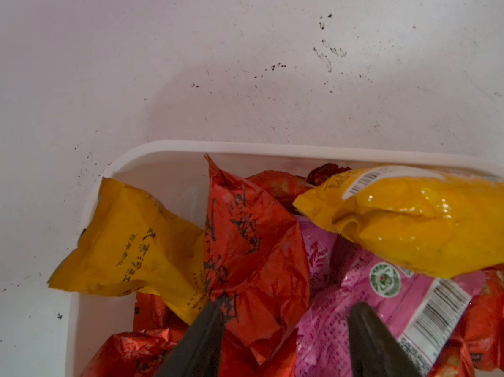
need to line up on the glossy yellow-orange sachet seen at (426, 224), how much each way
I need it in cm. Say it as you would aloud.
Five centimetres right; two centimetres up.
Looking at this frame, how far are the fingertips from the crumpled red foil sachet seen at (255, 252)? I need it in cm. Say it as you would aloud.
Three centimetres.
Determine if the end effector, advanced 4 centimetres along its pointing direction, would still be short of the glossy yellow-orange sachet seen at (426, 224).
Nope.
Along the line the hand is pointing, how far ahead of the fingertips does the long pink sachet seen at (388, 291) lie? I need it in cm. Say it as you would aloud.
Three centimetres.
